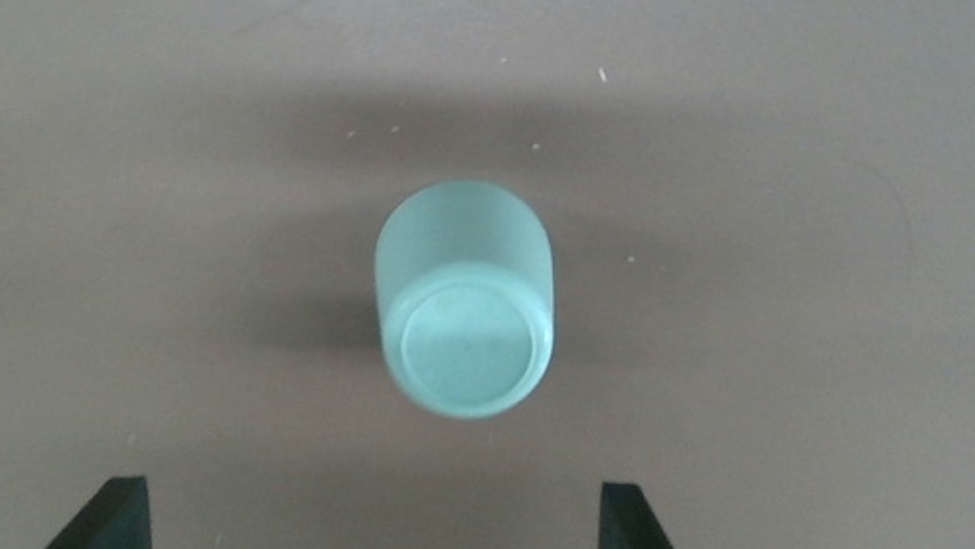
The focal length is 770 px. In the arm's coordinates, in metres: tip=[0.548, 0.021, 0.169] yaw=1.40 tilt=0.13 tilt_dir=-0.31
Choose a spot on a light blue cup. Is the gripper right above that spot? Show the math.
Light blue cup: at (464, 299)
Where the gripper would land: (402, 335)
Error right in the image ≈ 0.020 m
Error up in the image ≈ 0.013 m
Image right, in the arm's axes = (cos(yaw), sin(yaw)) = (cos(1.40), sin(1.40)) = (0.170, 0.985)
Image up, in the arm's axes = (-sin(yaw), cos(yaw)) = (-0.985, 0.170)
Move = error right × image right + error up × image up = 0.020 × (0.170, 0.985) + 0.013 × (-0.985, 0.170) = (-0.009, 0.022) m
New position = tip + move = (0.548, 0.021) + (-0.009, 0.022) = (0.539, 0.043) m
Length of the move = √((-0.009)² + 0.022²) = 0.024 m
Lined up (within 0.02 m)? 0.024 ≥ 0.02, so no
